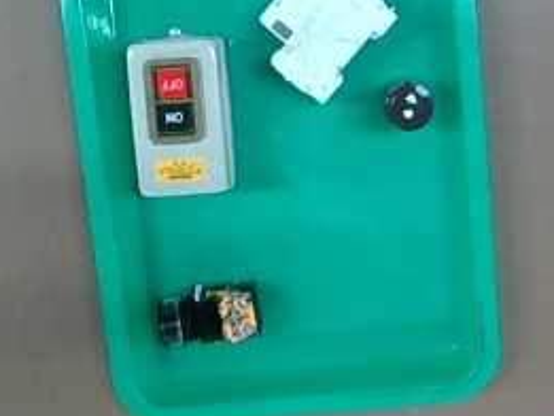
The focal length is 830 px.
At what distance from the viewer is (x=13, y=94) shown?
1.871ft

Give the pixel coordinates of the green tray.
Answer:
(291, 228)

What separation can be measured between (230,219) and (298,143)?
0.071m

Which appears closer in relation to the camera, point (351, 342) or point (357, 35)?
point (357, 35)

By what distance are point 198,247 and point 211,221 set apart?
0.020m

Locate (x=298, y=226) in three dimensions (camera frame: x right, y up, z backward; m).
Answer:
(0.016, -0.011, -0.572)

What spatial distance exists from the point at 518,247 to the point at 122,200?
0.273 m

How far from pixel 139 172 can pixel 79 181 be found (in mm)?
79

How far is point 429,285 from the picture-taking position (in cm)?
57.3

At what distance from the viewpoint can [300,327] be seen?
1.929ft

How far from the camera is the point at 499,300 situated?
575mm

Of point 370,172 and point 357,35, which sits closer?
point 357,35

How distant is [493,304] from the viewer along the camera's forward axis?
54.6 cm

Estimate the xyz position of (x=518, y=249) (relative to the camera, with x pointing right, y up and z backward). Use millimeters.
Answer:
(169, -28, -567)

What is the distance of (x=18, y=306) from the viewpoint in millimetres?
603

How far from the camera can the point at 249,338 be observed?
59.2cm

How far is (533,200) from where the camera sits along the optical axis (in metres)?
0.558

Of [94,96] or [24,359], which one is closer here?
[94,96]
